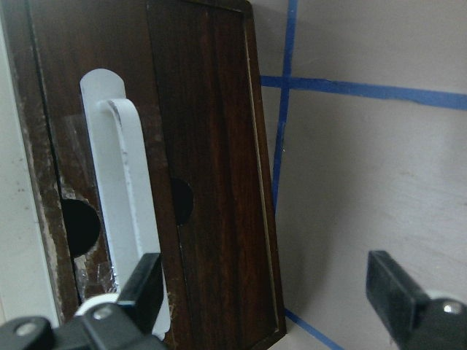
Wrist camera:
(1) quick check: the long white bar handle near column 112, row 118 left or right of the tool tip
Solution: left
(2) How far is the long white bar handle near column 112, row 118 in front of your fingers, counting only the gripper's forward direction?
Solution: 77 mm
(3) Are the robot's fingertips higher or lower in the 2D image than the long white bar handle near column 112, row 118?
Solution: lower
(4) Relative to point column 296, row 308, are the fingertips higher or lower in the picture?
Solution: higher
